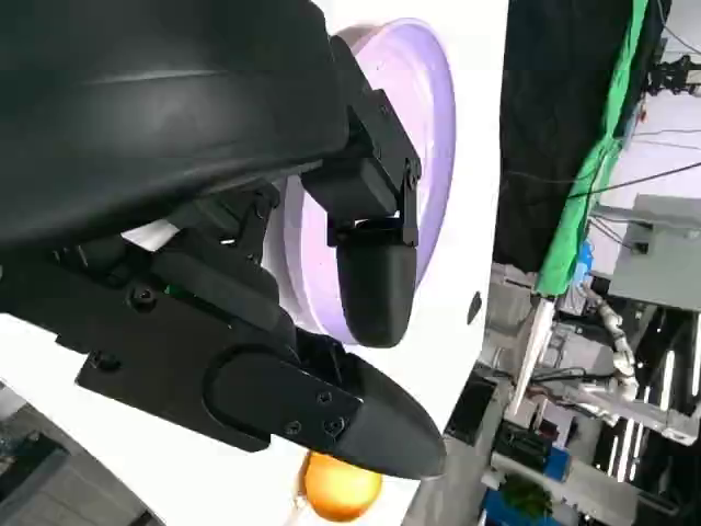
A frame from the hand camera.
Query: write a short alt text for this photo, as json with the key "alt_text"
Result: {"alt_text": "a black robot gripper over a white table in a cluttered lab"}
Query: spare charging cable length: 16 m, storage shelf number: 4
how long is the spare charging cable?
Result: the spare charging cable is 16 m long.
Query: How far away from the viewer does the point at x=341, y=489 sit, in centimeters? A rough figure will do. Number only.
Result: 33
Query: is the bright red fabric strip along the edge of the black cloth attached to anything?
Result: the strip along the black cloth is actually green, not red.
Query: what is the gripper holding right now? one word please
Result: nothing
